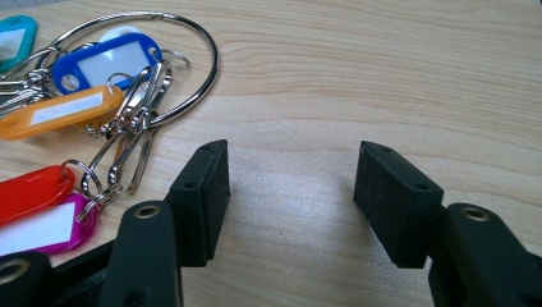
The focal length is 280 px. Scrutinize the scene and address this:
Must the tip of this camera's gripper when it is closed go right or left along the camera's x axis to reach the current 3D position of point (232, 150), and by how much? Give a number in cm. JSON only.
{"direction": "left", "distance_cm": 2.5}

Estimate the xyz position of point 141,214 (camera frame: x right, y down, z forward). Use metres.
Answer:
(-0.029, 0.014, 0.062)

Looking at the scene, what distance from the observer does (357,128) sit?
0.416ft

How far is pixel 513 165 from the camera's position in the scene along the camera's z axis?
0.392 ft

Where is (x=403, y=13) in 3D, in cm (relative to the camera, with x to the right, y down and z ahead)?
(8.1, -8.5, 16.8)

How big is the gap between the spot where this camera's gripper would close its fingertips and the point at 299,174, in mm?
5

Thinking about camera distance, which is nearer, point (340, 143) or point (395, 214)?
point (395, 214)

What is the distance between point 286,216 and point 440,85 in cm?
10.5

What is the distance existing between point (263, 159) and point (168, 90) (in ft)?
0.198

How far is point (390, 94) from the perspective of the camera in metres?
0.137

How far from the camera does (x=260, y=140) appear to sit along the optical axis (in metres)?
0.123

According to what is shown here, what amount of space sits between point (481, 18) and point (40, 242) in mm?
245

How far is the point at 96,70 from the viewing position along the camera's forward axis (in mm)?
127

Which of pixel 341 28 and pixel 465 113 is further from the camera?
pixel 341 28

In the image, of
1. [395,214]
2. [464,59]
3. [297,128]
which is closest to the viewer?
[395,214]

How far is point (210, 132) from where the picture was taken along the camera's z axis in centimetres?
12.4

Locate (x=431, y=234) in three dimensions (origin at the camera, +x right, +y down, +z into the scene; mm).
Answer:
(39, 20, 68)

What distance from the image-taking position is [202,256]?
7.1 centimetres

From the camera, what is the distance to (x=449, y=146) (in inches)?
4.85

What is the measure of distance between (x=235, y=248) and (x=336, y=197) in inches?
1.72

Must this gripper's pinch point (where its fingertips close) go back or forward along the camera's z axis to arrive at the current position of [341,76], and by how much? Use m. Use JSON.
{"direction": "forward", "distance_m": 0.030}

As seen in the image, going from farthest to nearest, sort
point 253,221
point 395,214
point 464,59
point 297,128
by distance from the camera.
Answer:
1. point 464,59
2. point 297,128
3. point 253,221
4. point 395,214

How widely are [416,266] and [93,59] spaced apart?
15.0 centimetres

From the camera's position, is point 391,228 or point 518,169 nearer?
point 391,228

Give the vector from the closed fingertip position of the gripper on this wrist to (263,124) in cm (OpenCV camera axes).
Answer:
(-1.2, -2.0, 1.4)

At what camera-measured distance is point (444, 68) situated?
146mm

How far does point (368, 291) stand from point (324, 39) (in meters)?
0.127
